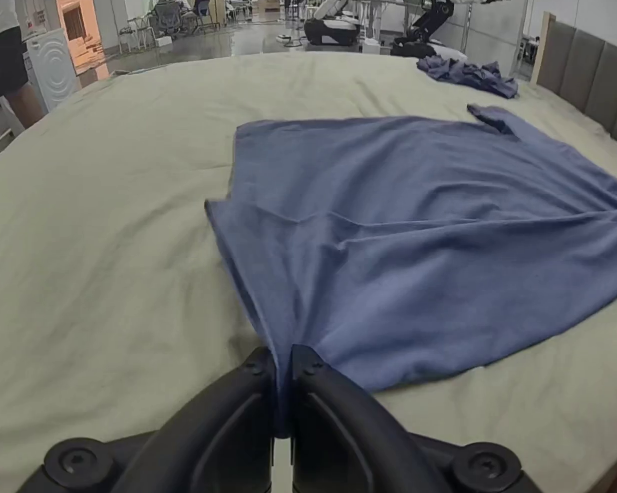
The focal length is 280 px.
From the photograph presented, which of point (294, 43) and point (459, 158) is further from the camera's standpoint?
point (294, 43)

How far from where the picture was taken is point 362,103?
1.573ft

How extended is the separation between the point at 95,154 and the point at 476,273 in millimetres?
526

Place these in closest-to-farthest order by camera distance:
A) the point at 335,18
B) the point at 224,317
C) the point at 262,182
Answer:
the point at 224,317 → the point at 262,182 → the point at 335,18

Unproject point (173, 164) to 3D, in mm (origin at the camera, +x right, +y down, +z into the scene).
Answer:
(-171, -103, 324)

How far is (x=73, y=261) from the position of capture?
21.4 centimetres

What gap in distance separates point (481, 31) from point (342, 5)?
192.1cm

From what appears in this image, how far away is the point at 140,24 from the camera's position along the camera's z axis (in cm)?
413.9

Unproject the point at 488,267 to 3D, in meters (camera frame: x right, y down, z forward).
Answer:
(0.152, 0.020, 0.210)

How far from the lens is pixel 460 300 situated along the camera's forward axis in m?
0.19

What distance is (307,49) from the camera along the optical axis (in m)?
3.18

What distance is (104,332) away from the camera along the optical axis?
0.570 feet

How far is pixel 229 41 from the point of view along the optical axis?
154.67 inches

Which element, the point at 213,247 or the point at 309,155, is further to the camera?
the point at 309,155

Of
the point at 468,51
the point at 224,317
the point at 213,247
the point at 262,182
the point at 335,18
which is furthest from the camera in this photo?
the point at 335,18

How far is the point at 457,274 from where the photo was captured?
0.20 m

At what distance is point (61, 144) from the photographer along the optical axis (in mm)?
400

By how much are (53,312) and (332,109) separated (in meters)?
0.48

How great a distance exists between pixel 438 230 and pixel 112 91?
3.027 feet

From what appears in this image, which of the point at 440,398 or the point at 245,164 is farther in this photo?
the point at 245,164

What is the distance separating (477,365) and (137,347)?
0.24 m

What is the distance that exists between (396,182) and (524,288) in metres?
0.17

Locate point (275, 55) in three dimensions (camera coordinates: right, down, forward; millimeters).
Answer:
(-100, -631, 794)
